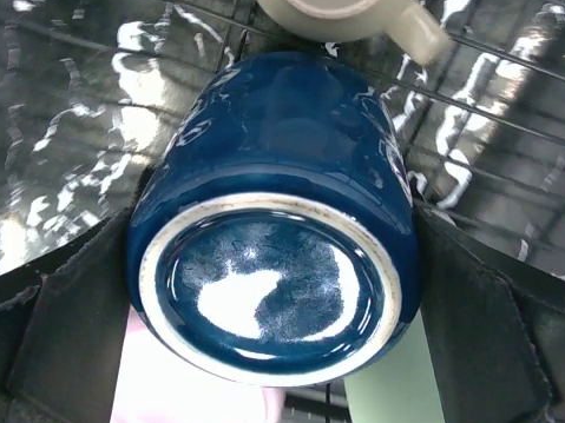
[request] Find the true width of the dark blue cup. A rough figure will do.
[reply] 7 centimeters
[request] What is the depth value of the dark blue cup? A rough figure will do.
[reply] 12 centimeters
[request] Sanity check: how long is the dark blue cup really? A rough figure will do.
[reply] 11 centimeters
